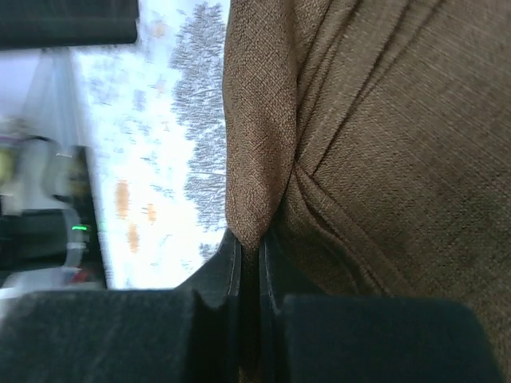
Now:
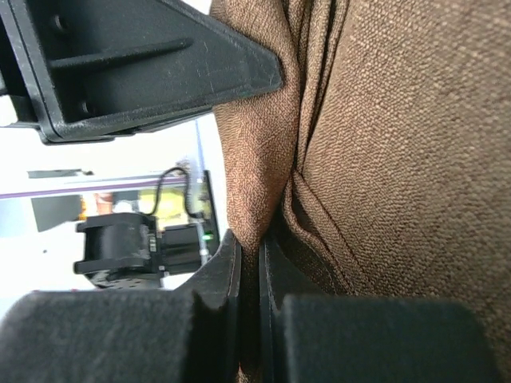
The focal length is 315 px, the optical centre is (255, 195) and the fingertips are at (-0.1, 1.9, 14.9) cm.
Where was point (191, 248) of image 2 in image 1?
[55, 240]
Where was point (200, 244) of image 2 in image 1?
[68, 236]
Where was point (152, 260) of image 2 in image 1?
[3, 253]
